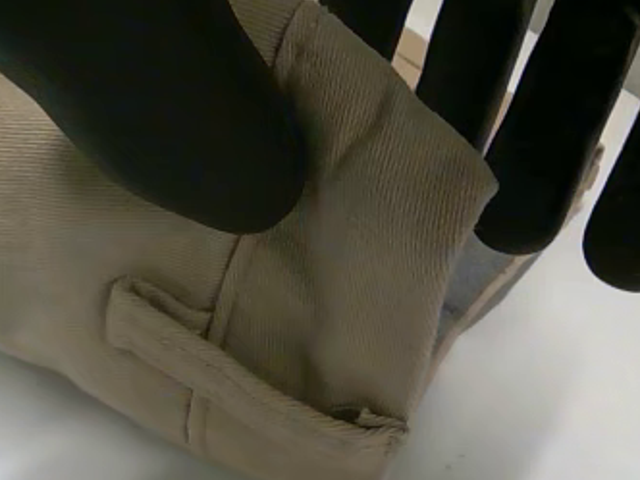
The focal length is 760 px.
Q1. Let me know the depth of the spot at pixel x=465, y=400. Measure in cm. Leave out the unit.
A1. 29.9

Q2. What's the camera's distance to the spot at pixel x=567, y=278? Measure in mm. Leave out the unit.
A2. 383

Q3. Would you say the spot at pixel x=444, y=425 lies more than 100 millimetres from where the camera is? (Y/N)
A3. Y

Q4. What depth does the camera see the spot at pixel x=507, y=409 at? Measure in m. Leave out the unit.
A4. 0.302

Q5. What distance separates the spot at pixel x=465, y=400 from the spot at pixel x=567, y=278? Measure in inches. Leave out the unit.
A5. 4.6

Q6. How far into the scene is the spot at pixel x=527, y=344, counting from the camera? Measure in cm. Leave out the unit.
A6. 33.6

